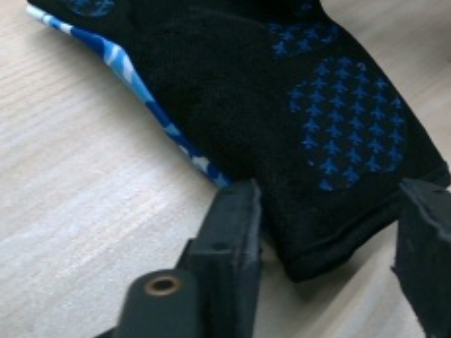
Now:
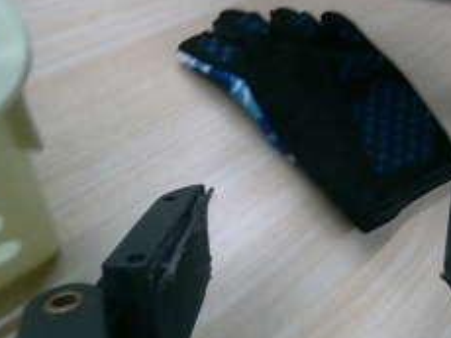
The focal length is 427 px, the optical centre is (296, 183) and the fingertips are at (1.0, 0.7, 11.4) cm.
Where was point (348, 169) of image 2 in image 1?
[279, 186]
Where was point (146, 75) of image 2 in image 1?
out of view
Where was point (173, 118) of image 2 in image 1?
[12, 107]
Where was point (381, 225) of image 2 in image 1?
[325, 271]
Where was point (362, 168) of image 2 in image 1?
[300, 184]
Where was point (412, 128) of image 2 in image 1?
[375, 124]
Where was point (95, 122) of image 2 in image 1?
out of view
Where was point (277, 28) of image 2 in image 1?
out of view
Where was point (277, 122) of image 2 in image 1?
[175, 107]
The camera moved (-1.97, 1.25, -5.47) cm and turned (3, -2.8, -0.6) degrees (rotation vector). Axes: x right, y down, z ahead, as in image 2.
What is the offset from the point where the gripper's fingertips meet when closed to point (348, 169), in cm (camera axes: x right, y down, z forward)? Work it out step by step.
Match in image 1: (279, 186)
Lens distortion: small
Without the rotation = (279, 186) rotated by (-3, 2.8, 0.6) degrees = (300, 208)
Shift in x = 300 - 348 = -48 px
Pixels from centre = 300 - 296 = 4 px
Depth = (focal length × move right - pixels from centre × move ahead) / shift = (427 × (-1.97) - 4 × (-5.47)) / (-48) = (-841.19 - (-21.88)) / (-48) = -819.31 / (-48) = 17.1 cm
Right of the camera = (x - centre x) × depth / focal length = (348 - 296) × 17.1 / 427 = 2.1 cm
Down from the camera = (y - centre y) × depth / focal length = (169 - 183) × 17.1 / 427 = -0.6 cm
From the fingertips = (right, down, depth) - fingertips = (2.1, -0.6, 17.1) - (1.0, 0.7, 11.4) = (1.1, -1.3, 5.7) cm
Between the fingers? no
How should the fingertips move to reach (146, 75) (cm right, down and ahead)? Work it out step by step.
Match in image 1: out of view, so can't triangulate
Estimated depth ≈ 17.7 cm
Right of the camera = (x - centre x) × depth / focal length = (146 - 296) × 17.7 / 427 = -6.2 cm
Down from the camera = (y - centre y) × depth / focal length = (75 - 183) × 17.7 / 427 = -4.5 cm
From the fingertips = (right, down, depth) - fingertips = (-6.2, -4.5, 17.7) - (1.0, 0.7, 11.4) = (-7.2, -5.2, 6.3) cm
Between the fingers? no
